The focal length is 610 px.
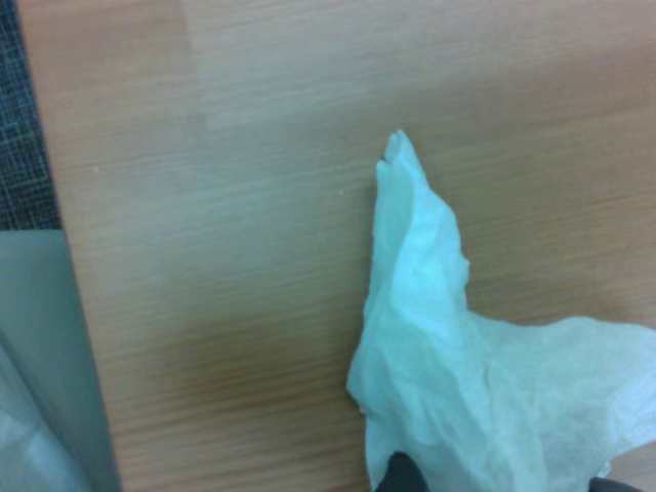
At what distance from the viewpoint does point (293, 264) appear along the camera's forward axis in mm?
169

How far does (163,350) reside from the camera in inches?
6.61

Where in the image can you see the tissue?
(462,379)
